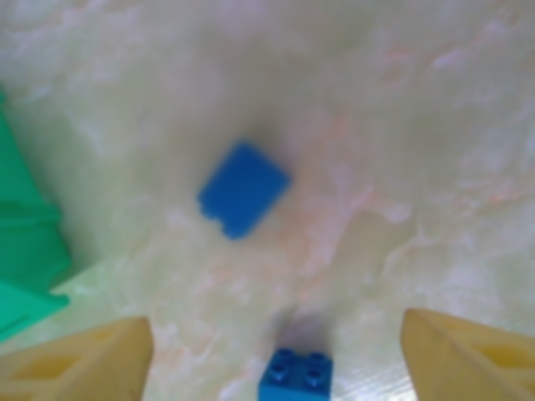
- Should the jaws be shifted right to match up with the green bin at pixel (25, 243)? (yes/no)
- no
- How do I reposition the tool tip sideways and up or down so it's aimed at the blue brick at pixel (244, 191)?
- 1.4 centimeters to the left; 0.9 centimeters up
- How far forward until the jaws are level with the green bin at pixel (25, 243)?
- 8.0 centimeters
